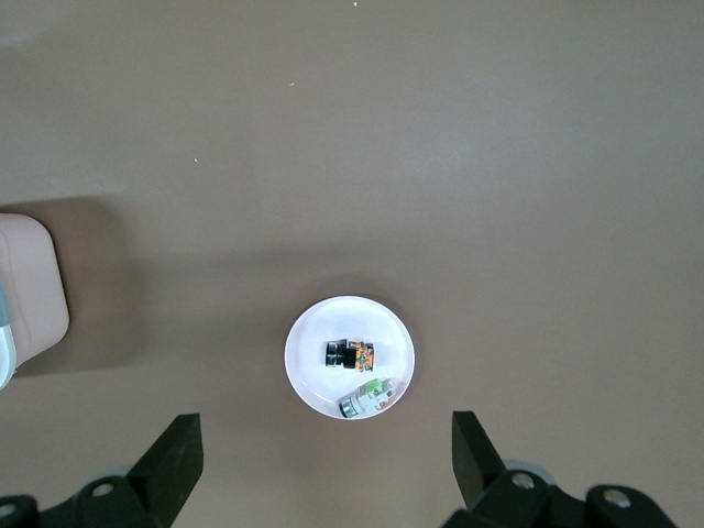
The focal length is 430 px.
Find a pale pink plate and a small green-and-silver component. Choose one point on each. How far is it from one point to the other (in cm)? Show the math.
Pale pink plate: at (317, 380), depth ≈ 62.2 cm
Small green-and-silver component: at (366, 398), depth ≈ 59.2 cm
Gap in the image plane ≈ 7.4 cm
Depth gap = 62.2 - 59.2 = 3.0 cm
Total distance = √(gap in the image plane² + depth gap²) = √(7.4² + 3.0²) = 8.0 cm
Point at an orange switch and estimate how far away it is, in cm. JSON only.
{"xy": [352, 354], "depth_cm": 58.9}
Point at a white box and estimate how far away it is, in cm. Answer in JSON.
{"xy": [28, 286], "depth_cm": 54.3}
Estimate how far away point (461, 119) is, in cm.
55.8
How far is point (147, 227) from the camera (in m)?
0.605
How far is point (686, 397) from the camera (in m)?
0.604
